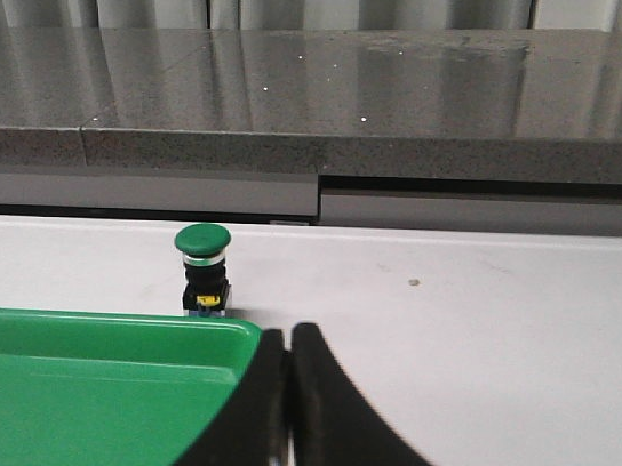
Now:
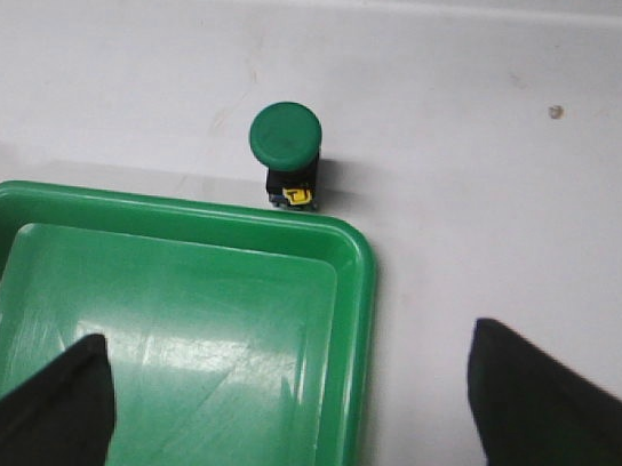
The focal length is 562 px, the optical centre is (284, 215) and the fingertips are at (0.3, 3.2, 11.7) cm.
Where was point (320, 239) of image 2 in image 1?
[223, 340]
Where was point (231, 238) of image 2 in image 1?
[142, 348]
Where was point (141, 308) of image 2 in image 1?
[38, 408]
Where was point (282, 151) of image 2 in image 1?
[199, 241]
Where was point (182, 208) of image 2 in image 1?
[95, 318]
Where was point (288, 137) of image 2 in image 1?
[204, 235]
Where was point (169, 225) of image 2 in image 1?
[86, 337]
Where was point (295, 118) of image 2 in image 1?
[211, 229]
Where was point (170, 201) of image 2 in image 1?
[86, 314]
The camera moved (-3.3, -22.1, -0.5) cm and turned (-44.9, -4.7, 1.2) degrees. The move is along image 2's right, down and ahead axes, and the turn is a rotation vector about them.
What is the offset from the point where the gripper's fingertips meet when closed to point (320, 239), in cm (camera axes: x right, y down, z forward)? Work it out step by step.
In image 1: (223, 340)
Lens distortion: small
Without the rotation = (223, 340) rotated by (44.9, 4.7, -1.2) degrees = (264, -140)
Disparity in y = -140 - 239 = -379 px
Pixels from centre = -140 - 215 = -355 px
Depth = (focal length * move down - pixels from centre * move ahead) / disparity = (562 * (-22.1) - (-355) * (-0.5)) / (-379) = (-12420.2 - 177.5) / (-379) = -12597.7 / (-379) = 33.2 cm
Right of the camera = (x - centre x) * depth / focal length = (320 - 284) * 33.2 / 562 = 2.1 cm
Down from the camera = (y - centre y) * depth / focal length = (239 - 215) * 33.2 / 562 = 1.4 cm
From the fingertips = (right, down, depth) - fingertips = (2.1, 1.4, 33.2) - (0.3, 3.2, 11.7) = (1.8, -1.8, 21.5) cm
Between the fingers? no
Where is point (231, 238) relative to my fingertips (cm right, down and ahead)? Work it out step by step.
In image 1: (142, 348)
Lens distortion: small
Without the rotation = (142, 348) rotated by (44.9, 4.7, -1.2) degrees = (174, -126)
Disparity in y = -126 - 238 = -364 px
Pixels from centre = -126 - 215 = -341 px
Depth = (focal length * move down - pixels from centre * move ahead) / disparity = (562 * (-22.1) - (-341) * (-0.5)) / (-364) = (-12420.2 - 170.5) / (-364) = -12590.7 / (-364) = 34.6 cm
Right of the camera = (x - centre x) * depth / focal length = (231 - 284) * 34.6 / 562 = -3.3 cm
Down from the camera = (y - centre y) * depth / focal length = (238 - 215) * 34.6 / 562 = 1.4 cm
From the fingertips = (right, down, depth) - fingertips = (-3.3, 1.4, 34.6) - (0.3, 3.2, 11.7) = (-3.6, -1.8, 22.9) cm
Between the fingers? no
